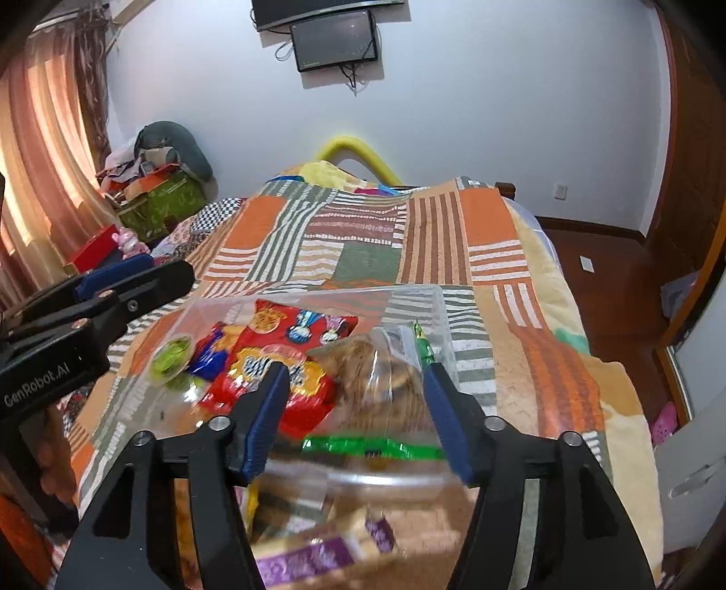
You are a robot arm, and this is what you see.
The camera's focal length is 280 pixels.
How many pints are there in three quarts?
There are six pints in three quarts.

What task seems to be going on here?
Snack packets seem to be getting sorted into or out of a clear plastic container.

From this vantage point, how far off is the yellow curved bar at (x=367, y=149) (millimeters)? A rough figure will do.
1328

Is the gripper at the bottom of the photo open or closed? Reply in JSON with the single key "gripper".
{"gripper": "open"}

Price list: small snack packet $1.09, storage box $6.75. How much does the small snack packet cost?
The small snack packet costs $1.09.

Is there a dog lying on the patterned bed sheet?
No, there isn't.

